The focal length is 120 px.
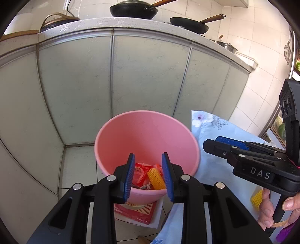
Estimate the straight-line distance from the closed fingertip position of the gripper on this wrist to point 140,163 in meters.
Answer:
0.294

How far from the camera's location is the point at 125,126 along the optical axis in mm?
311

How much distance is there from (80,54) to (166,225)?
0.611 meters

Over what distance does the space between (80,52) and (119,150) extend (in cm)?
44.1

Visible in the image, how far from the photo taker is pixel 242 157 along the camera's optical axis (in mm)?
76

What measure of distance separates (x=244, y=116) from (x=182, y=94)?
775mm

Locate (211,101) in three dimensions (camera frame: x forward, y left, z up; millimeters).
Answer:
(782, -478, 201)

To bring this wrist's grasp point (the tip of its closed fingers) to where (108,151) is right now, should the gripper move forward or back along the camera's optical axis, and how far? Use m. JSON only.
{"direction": "forward", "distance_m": 0.128}

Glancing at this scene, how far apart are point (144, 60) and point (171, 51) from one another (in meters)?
0.147

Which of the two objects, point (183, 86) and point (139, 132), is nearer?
point (139, 132)

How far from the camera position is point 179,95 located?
2.184ft

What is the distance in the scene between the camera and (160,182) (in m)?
0.311

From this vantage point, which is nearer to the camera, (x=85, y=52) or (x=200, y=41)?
(x=85, y=52)

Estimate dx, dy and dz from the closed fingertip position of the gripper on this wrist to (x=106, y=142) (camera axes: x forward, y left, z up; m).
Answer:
(0.120, 0.097, 0.002)

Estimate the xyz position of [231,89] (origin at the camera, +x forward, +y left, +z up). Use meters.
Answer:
(0.754, -0.686, 0.323)

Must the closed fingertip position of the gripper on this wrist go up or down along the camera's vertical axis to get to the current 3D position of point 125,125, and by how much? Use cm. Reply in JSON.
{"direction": "up", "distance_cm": 4.2}

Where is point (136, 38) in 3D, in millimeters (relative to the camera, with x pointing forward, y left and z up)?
(390, 56, 386)

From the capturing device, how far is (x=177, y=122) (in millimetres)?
297

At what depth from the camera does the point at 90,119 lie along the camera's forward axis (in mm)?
596

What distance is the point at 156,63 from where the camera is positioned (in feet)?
1.636

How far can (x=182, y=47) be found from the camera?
46.3 centimetres

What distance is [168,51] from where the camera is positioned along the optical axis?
0.467 m

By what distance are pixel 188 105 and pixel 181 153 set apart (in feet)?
1.754

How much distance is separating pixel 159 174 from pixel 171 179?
27.7cm

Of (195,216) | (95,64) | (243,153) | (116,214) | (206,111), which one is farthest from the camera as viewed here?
(206,111)

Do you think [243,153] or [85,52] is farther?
[85,52]

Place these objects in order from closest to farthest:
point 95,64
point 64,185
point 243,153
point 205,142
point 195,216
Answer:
point 195,216 → point 243,153 → point 205,142 → point 95,64 → point 64,185
